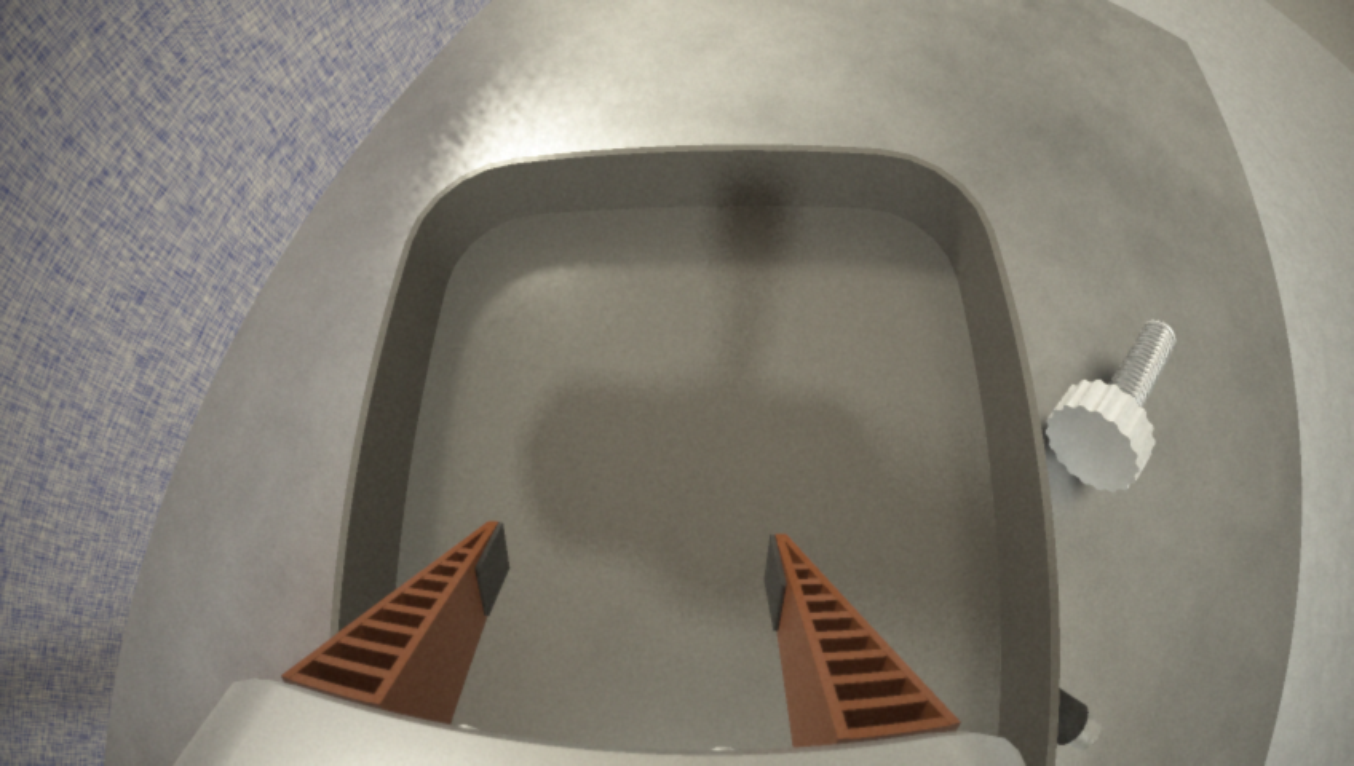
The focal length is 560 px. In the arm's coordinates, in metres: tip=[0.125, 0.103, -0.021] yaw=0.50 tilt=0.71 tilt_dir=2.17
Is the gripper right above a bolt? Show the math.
Bolt: pixel (1110, 418)
Where the gripper would land if lowered vertically: (664, 569)
Error right in the picture ≈ 0.171 m
Error up in the picture ≈ 0.044 m
Picture right, in the arm's axes = (cos(yaw), sin(yaw)) = (cos(0.50), sin(0.50)) = (0.878, 0.479)
Picture up, in the arm's axes = (-sin(yaw), cos(yaw)) = (-0.479, 0.878)
Move = error right × picture right + error up × picture up = 0.171 × (0.878, 0.479) + 0.044 × (-0.479, 0.878) = (0.129, 0.121) m
Target = tip + move = (0.125, 0.103) + (0.129, 0.121) = (0.254, 0.224) m
Length of the move = √(0.129² + 0.121²) = 0.177 m
Lined up (within 0.02 m)? 0.177 ≥ 0.02, so no
